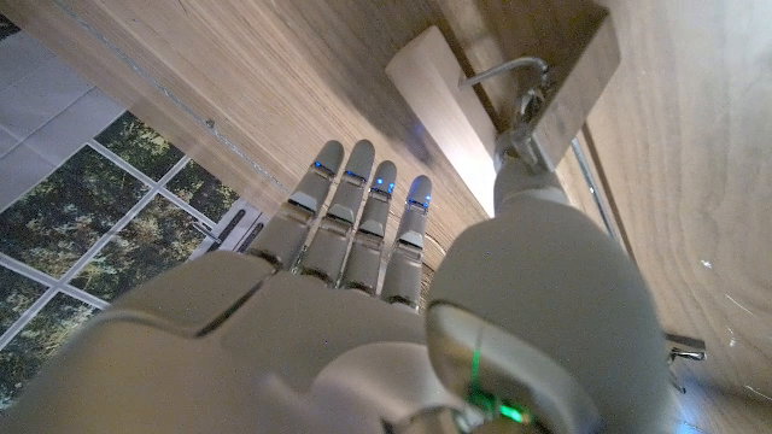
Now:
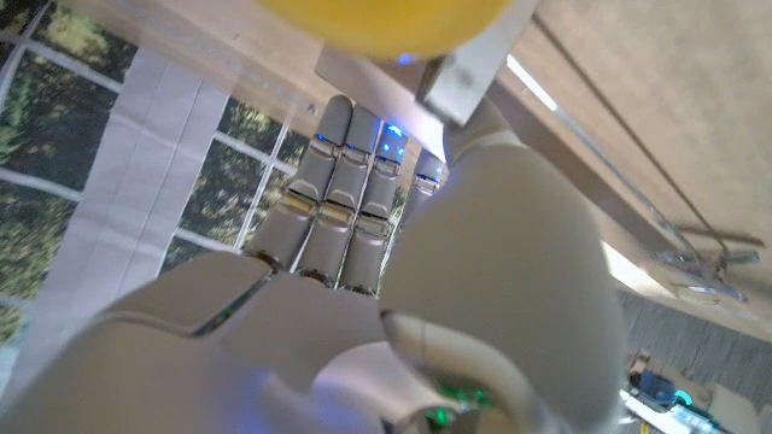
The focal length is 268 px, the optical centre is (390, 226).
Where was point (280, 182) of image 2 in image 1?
[161, 212]
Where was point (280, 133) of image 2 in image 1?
[179, 161]
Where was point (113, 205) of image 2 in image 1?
out of view
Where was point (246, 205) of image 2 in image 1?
[102, 229]
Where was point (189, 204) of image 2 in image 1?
[9, 211]
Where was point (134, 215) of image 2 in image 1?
out of view
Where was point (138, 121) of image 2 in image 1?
out of view
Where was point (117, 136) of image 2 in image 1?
out of view
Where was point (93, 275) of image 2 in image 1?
out of view
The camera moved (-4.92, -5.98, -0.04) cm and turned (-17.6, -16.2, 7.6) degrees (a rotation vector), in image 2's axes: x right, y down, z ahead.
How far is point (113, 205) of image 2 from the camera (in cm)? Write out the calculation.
In image 1: out of view, so can't triangulate
Depth ≈ 50.9 cm
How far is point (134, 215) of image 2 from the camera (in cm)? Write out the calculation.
In image 1: out of view, so can't triangulate
Depth ≈ 52.1 cm
